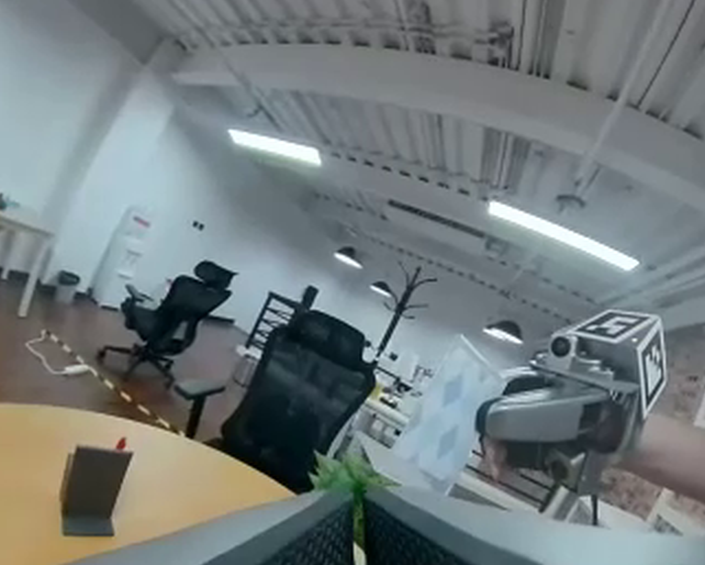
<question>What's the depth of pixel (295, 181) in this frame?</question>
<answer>5.51 meters</answer>
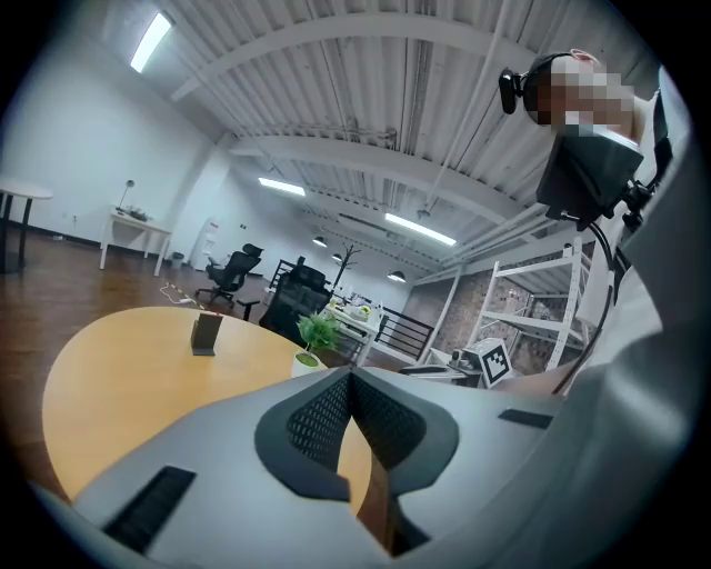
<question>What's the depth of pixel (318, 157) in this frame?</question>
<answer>2.14 meters</answer>
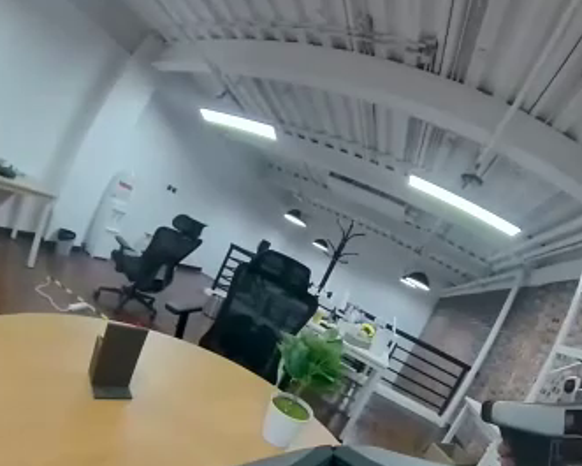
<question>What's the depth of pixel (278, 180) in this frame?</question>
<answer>6.19 meters</answer>
